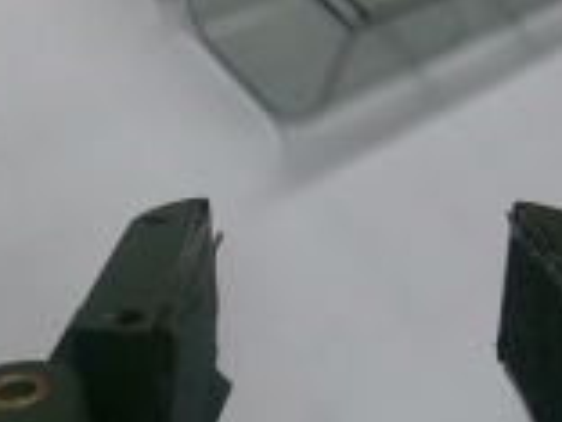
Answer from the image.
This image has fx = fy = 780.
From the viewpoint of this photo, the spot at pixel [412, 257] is 0.22 metres away.
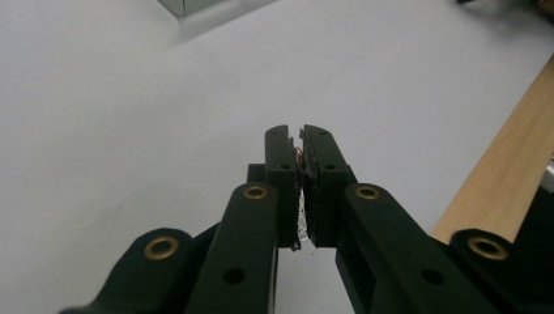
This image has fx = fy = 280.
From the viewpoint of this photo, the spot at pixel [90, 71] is 0.18 metres away.
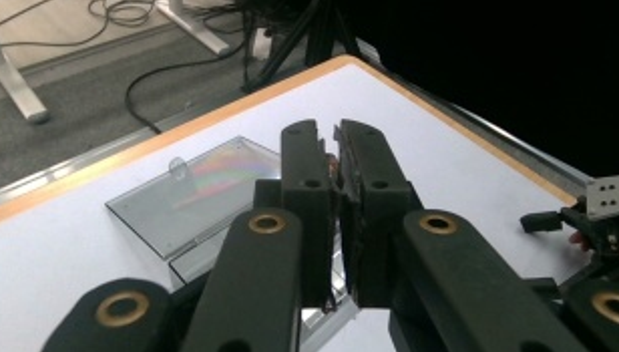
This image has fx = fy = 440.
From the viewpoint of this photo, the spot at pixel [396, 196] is 0.08 metres away.
